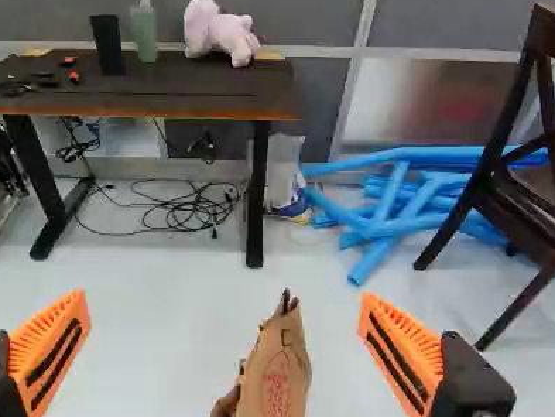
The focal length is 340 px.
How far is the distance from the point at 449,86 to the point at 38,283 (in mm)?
1920

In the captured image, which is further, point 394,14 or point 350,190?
point 350,190

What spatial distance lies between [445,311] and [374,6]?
1.198 metres

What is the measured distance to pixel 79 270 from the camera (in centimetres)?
123.9

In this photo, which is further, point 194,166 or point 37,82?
point 194,166

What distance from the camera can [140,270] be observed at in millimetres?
1275

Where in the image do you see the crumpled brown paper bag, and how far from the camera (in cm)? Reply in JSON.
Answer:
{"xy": [271, 404], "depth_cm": 76.3}

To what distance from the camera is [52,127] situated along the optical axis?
136.7 cm

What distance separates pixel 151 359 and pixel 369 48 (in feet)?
4.846

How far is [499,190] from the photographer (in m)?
1.129

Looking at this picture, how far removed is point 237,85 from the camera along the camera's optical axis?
1130 millimetres

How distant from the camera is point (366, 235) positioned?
4.577ft

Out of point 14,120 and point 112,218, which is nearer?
point 14,120

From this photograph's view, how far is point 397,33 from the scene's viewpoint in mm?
1511

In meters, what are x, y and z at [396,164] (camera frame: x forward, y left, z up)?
(1.736, -0.555, 0.203)

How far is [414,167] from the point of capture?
1.780 meters

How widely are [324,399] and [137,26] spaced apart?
4.536ft

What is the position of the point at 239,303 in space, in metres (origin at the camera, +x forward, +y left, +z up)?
(1.213, 0.139, -0.348)
